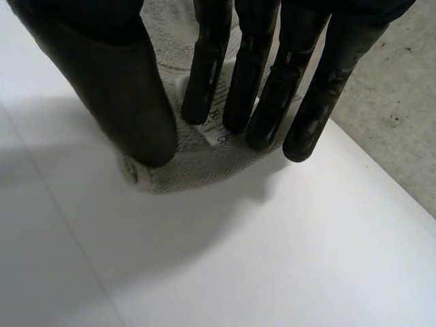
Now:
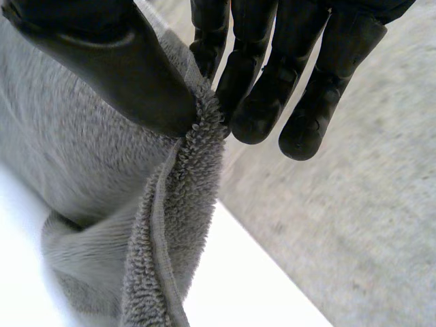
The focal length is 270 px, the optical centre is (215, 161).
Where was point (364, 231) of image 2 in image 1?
out of view
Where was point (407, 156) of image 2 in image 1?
out of view
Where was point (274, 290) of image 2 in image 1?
[394, 194]
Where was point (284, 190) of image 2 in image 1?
[409, 64]
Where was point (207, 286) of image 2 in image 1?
[324, 170]
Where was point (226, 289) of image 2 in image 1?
[346, 180]
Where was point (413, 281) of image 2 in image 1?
out of view
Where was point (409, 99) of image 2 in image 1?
out of view
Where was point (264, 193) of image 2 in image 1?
[375, 72]
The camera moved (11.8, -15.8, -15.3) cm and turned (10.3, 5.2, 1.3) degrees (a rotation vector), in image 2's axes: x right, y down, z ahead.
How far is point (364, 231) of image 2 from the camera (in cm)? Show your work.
In image 1: out of view, so can't triangulate
Depth by eye ≈ 57.9 cm
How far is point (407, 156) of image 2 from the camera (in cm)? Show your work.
In image 1: out of view, so can't triangulate
Depth by eye ≈ 54.2 cm
